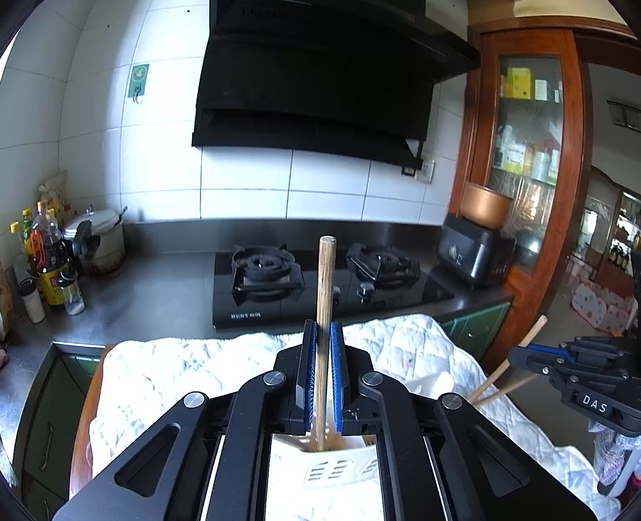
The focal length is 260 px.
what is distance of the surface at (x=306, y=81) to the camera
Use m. The camera is 0.703 m from the surface at (x=306, y=81).
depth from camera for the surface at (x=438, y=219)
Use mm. 1243 mm or so.
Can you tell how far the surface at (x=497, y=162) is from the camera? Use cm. That's 96.6 cm.
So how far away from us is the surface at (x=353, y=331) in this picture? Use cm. Depth: 54.4 cm.
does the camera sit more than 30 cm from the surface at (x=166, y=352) Yes
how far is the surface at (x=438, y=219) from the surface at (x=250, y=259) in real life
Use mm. Somewhere around 980 mm.
